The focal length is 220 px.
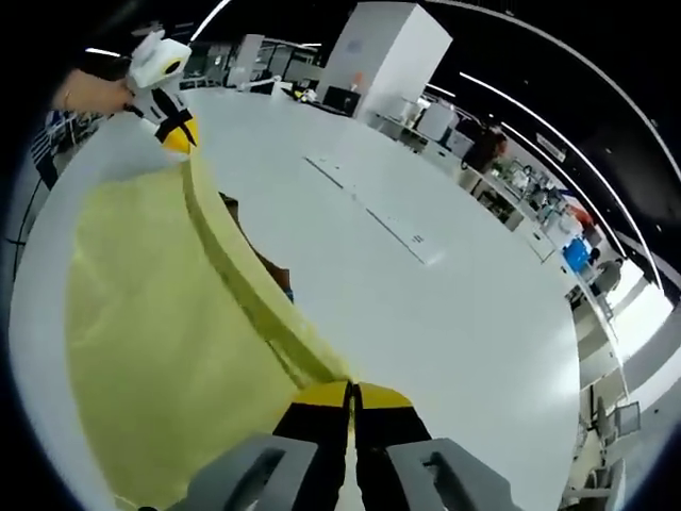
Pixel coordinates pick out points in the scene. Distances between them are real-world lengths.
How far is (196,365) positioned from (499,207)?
5063 mm

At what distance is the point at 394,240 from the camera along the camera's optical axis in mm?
289

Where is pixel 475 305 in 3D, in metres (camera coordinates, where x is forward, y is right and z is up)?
(0.266, 0.168, -0.037)

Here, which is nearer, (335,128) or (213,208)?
(213,208)

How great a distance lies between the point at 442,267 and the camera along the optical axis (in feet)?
0.95

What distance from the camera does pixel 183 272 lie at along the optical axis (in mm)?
144

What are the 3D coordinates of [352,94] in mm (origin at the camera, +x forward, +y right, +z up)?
(1960, 45, 2099)

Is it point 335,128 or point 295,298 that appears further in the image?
point 335,128

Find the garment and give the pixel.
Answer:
[149,319]

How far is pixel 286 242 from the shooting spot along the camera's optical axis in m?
0.21

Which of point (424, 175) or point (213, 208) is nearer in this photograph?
point (213, 208)

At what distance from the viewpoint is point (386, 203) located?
352mm

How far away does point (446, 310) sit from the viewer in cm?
23.6

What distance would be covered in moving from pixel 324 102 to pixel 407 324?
287.7cm

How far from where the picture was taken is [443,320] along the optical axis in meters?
0.22

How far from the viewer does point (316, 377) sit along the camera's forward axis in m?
0.13

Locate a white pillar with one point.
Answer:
(388, 53)

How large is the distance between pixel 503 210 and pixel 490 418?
4912mm

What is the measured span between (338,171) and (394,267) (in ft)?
0.74
